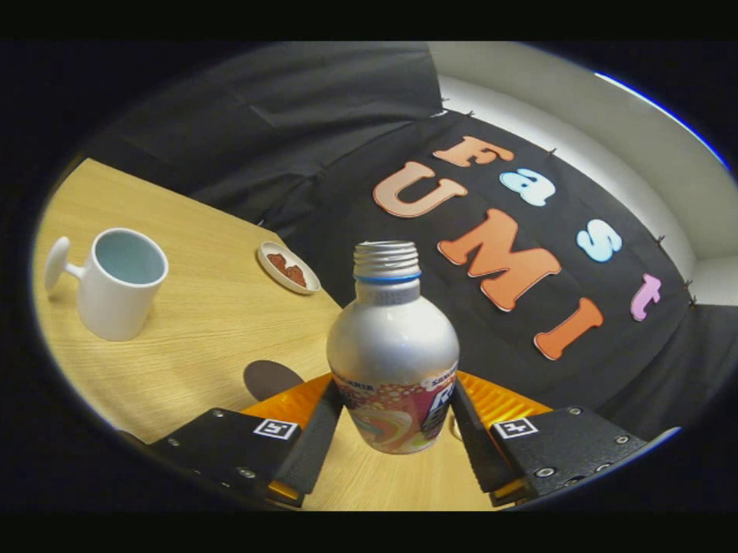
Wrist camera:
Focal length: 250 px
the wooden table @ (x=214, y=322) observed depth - 27.3 centimetres.
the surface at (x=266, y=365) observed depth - 29.0 centimetres.
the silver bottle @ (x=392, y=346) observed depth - 9.8 centimetres.
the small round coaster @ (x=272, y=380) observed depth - 27.3 centimetres.
